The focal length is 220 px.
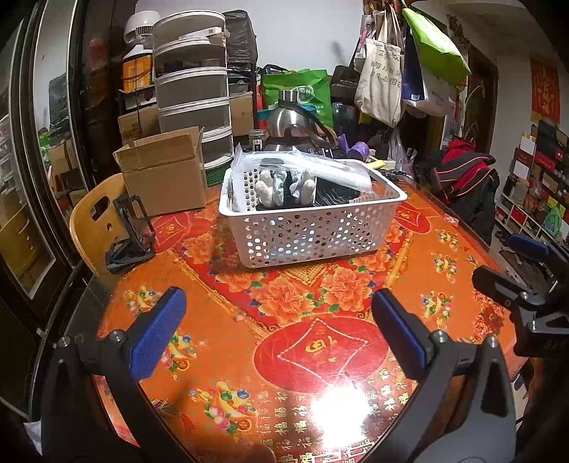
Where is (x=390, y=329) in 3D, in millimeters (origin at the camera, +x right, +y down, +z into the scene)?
(51, 47, 83)

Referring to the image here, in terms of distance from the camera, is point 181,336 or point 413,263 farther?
point 413,263

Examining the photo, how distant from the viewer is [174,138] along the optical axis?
42.6 centimetres

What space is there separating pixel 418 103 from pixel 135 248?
3.468 feet

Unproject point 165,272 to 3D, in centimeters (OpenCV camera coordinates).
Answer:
(-21.1, 8.7, 36.1)

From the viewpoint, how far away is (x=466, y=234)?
42.1cm

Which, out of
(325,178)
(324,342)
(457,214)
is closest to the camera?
(324,342)

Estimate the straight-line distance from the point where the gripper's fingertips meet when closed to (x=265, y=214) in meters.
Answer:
0.168

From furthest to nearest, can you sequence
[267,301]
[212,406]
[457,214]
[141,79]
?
[141,79]
[457,214]
[267,301]
[212,406]

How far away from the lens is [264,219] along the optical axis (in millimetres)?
298

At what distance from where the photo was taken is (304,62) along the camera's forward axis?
3.883ft

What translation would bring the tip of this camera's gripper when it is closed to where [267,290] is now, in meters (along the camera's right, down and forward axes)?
(-0.018, 0.066, 0.204)

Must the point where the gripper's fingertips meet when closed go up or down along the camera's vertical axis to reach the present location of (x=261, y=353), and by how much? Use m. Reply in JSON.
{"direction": "down", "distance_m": 0.128}

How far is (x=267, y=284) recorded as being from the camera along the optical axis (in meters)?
0.344

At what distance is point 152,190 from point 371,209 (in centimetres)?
49.4

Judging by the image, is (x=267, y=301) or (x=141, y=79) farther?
(x=141, y=79)

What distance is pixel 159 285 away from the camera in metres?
0.335

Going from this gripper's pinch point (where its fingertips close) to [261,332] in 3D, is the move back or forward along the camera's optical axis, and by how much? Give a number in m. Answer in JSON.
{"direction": "forward", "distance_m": 0.140}

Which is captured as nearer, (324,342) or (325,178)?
(324,342)

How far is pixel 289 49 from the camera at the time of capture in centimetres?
111.5

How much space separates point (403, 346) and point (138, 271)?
438 millimetres

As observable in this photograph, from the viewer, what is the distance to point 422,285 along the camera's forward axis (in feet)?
1.033

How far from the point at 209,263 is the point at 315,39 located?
1.579 metres

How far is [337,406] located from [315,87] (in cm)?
126.8

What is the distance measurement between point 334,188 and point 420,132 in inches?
38.07

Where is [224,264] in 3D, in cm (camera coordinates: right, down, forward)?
(-9.7, 7.0, 38.3)

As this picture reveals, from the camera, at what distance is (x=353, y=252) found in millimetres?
372
